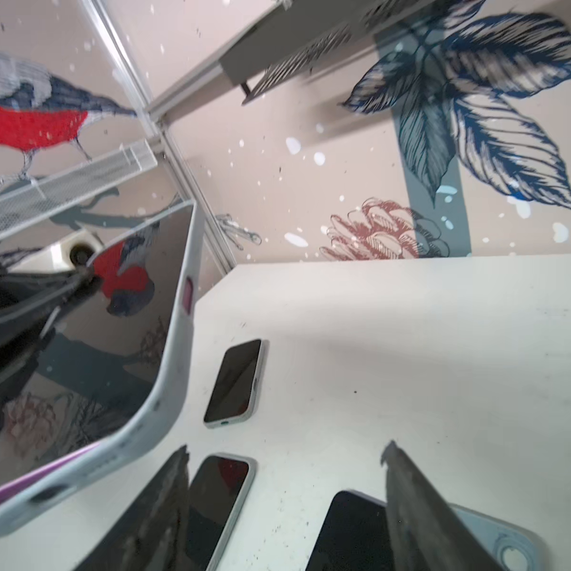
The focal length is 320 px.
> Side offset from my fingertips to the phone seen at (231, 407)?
8.1cm to the left.
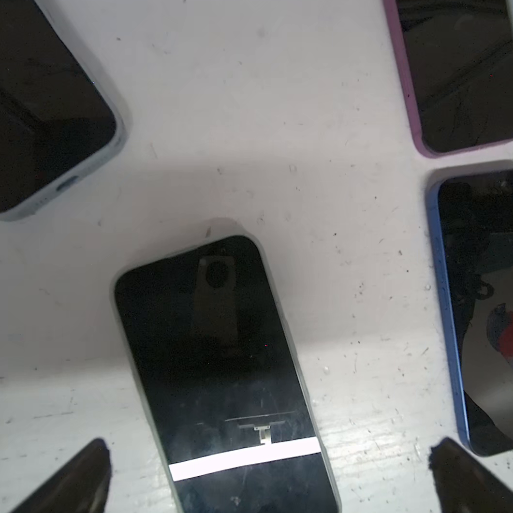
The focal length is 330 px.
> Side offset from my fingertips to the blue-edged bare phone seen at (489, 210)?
12.3cm to the right.
